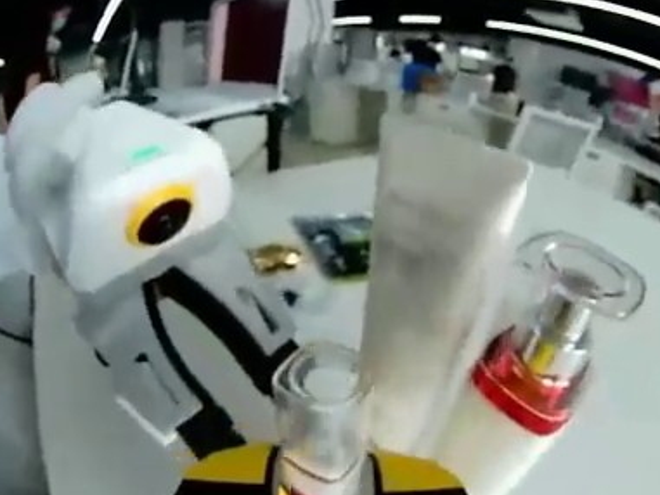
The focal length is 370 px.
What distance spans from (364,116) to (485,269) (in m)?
3.710

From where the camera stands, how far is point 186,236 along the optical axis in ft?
0.451

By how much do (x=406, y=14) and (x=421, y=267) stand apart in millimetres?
5232

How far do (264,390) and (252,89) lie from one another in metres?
0.682

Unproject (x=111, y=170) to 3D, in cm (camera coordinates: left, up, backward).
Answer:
(6.5, 2.4, -9.4)

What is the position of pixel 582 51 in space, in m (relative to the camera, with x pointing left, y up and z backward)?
(-2.988, 2.439, -3.158)

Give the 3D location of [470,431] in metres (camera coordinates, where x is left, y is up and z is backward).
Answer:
(-0.049, -0.062, -0.108)

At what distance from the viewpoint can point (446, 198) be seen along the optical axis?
0.364ft

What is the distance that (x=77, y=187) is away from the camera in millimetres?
90

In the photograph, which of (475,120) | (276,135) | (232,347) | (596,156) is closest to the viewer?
(232,347)

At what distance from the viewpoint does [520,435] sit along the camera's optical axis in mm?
91

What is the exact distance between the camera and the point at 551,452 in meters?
0.191

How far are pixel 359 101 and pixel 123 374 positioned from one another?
373.6 cm

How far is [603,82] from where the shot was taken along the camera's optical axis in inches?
123.94

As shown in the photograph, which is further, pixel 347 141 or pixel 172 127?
pixel 347 141

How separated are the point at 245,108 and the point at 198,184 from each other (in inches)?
22.54

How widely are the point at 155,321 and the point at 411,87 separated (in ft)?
10.328

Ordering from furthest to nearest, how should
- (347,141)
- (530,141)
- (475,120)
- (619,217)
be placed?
(347,141) → (475,120) → (530,141) → (619,217)

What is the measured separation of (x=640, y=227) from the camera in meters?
0.608

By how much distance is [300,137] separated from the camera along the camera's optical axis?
4.004 metres

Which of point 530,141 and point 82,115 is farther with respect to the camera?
point 530,141

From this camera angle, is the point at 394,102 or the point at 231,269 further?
the point at 394,102

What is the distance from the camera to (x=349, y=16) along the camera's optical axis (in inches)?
175.39
